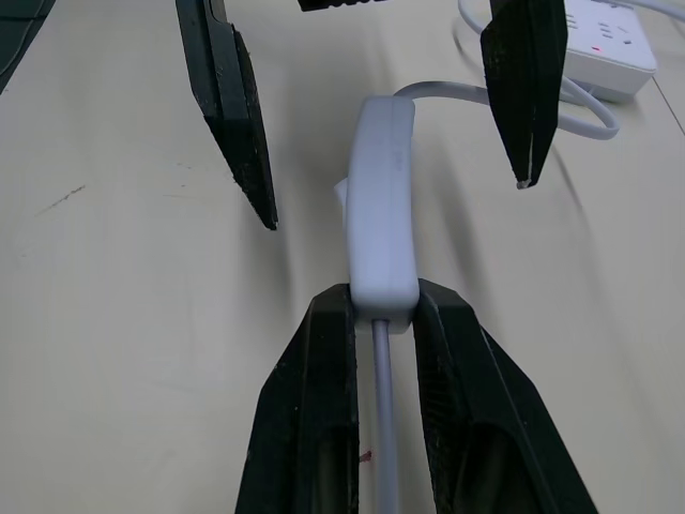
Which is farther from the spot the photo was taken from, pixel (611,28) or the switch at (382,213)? pixel (611,28)
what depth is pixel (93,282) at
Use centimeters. 16 cm
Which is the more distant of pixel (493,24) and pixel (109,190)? pixel (109,190)
